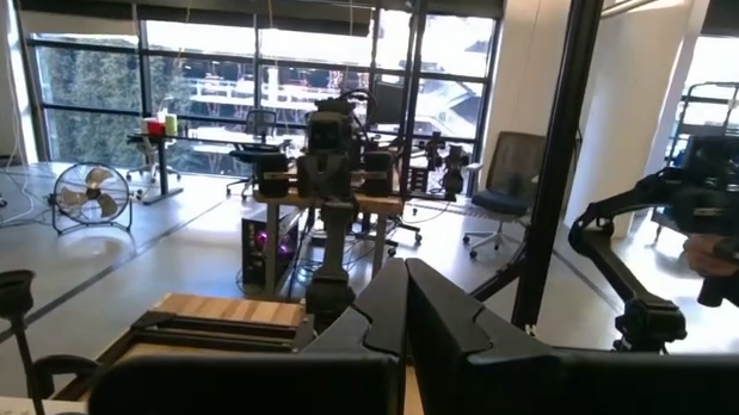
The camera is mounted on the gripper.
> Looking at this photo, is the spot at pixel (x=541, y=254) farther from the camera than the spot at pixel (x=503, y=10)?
no
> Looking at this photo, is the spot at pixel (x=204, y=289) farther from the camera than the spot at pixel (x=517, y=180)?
no
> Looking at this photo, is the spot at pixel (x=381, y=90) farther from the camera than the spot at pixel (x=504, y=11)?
no
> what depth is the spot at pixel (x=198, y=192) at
approximately 15.4 ft
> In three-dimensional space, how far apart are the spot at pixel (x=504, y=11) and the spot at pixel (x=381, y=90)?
approximately 5.8 ft
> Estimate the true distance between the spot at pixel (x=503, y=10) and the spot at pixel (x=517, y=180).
approximately 6.1 ft
